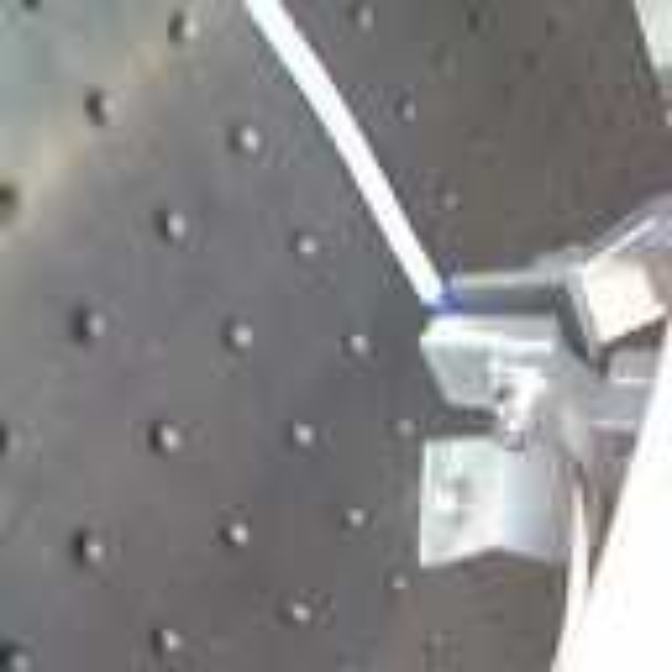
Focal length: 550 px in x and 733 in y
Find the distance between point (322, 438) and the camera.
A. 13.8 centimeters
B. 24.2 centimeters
A
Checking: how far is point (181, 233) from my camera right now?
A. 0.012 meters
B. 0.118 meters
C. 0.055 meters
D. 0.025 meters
B
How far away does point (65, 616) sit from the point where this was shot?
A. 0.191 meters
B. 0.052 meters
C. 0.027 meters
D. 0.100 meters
D
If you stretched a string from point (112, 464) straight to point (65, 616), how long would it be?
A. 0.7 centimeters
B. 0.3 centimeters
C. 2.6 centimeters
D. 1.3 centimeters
C
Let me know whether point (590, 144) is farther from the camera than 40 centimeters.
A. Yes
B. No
B
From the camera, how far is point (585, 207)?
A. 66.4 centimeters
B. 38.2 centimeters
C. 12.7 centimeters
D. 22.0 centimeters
D
